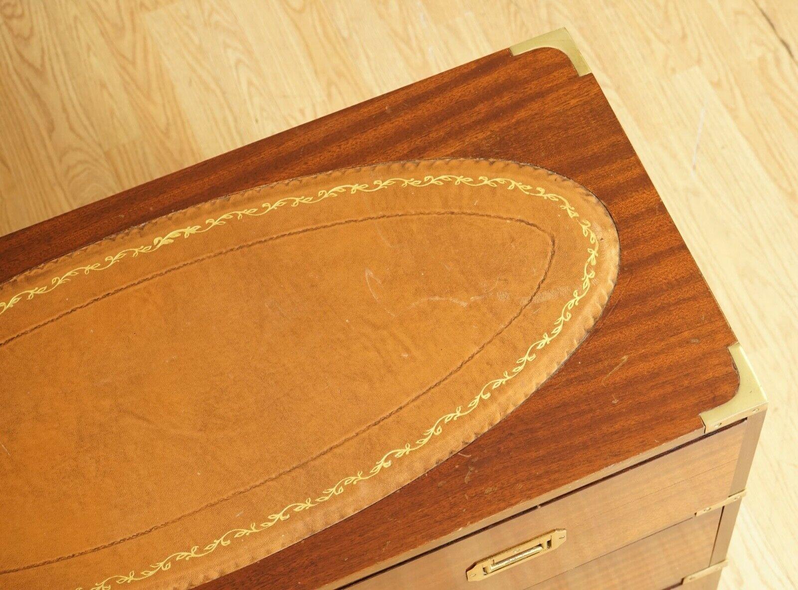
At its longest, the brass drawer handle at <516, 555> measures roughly nine centimetres.
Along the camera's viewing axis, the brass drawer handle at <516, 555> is one hundred nine centimetres out.
